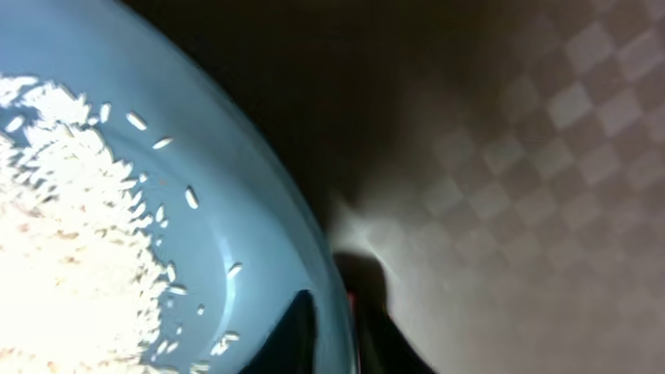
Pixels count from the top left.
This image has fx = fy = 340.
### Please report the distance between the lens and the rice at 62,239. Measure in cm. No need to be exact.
From the lens, the rice at 62,239 is about 10 cm away.

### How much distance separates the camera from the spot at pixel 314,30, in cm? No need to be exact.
The z-distance from the camera to the spot at pixel 314,30 is 10 cm.

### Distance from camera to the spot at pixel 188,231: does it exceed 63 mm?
Yes.

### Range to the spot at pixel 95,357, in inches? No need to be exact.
The camera sees the spot at pixel 95,357 at a depth of 5 in.

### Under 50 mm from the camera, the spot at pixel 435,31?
No.

